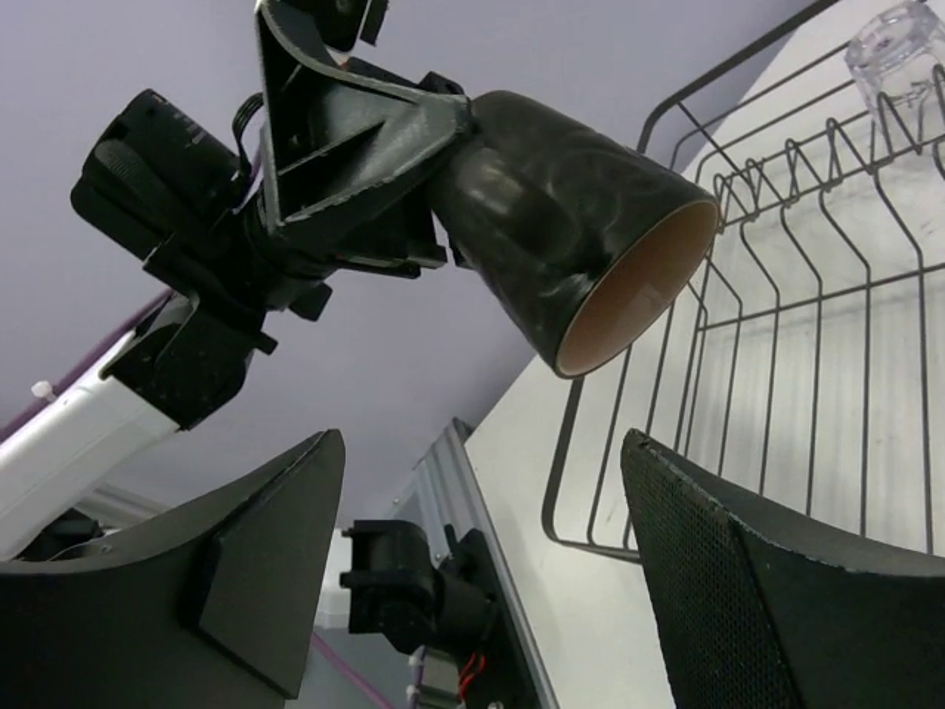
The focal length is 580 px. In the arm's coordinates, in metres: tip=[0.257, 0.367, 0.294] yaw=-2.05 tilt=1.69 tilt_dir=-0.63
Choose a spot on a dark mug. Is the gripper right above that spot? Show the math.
Dark mug: at (585, 237)
Going straight down, the gripper lands at: (940, 708)
Offset right in the image ≈ 0.046 m, after correcting for the viewing angle (in raw pixels, the point is left of the landing spot)
Offset up in the image ≈ 0.037 m
Image right, in the arm's axes = (cos(yaw), sin(yaw)) = (cos(-2.05), sin(-2.05)) = (-0.461, -0.887)
Image up, in the arm's axes = (-sin(yaw), cos(yaw)) = (0.887, -0.461)
Move = offset right × image right + offset up × image up = 0.046 × (-0.461, -0.887) + 0.037 × (0.887, -0.461) = (0.012, -0.058) m
Target = tip + move = (0.257, 0.367) + (0.012, -0.058) = (0.269, 0.309) m
Distance to move = √(0.012² + (-0.058)²) = 0.059 m
Lined up (within 0.02 m)? 0.059 ≥ 0.02, so no
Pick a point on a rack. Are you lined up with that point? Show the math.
Rack: at (789, 375)
Going straight down, the gripper lands at: (940, 708)
Offset right in the image ≈ 0.022 m, after correcting for the viewing angle (in raw pixels, the point is left of the landing spot)
Offset up in the image ≈ 0.209 m
Image right, in the arm's axes = (cos(yaw), sin(yaw)) = (cos(-2.05), sin(-2.05)) = (-0.461, -0.887)
Image up, in the arm's axes = (-sin(yaw), cos(yaw)) = (0.887, -0.461)
Move = offset right × image right + offset up × image up = 0.022 × (-0.461, -0.887) + 0.209 × (0.887, -0.461) = (0.175, -0.116) m
Target = tip + move = (0.257, 0.367) + (0.175, -0.116) = (0.432, 0.251) m
Distance to move = √(0.175² + (-0.116)²) = 0.210 m
Lined up (within 0.02 m)? 0.210 ≥ 0.02, so no
